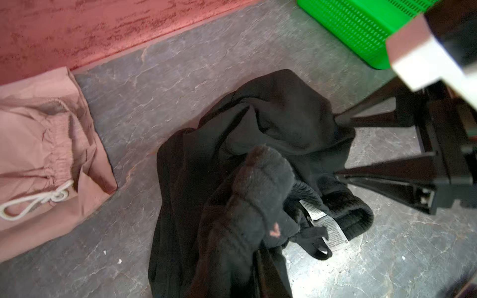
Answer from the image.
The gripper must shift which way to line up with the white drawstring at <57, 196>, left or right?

Left, as far as I can tell.

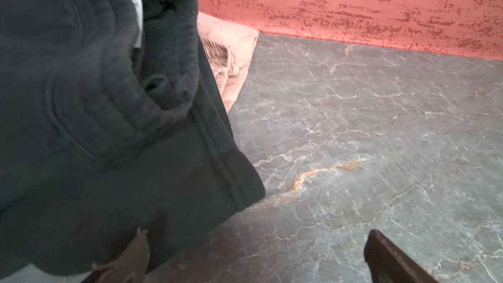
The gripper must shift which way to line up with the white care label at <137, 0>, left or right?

Left, as far as I can tell.

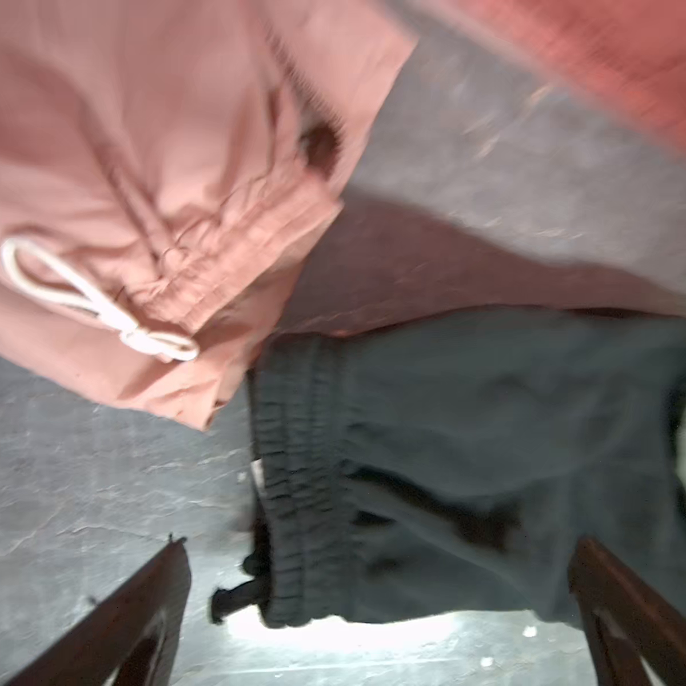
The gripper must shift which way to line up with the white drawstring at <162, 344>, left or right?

Left, as far as I can tell.

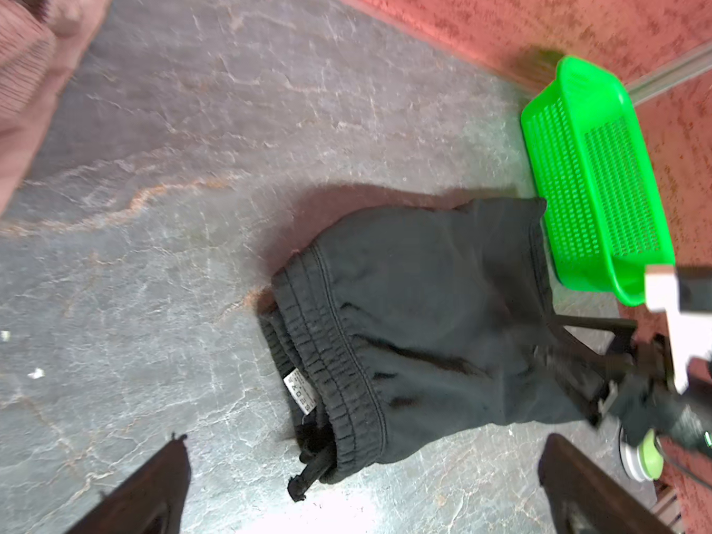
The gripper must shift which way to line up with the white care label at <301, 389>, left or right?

Left, as far as I can tell.

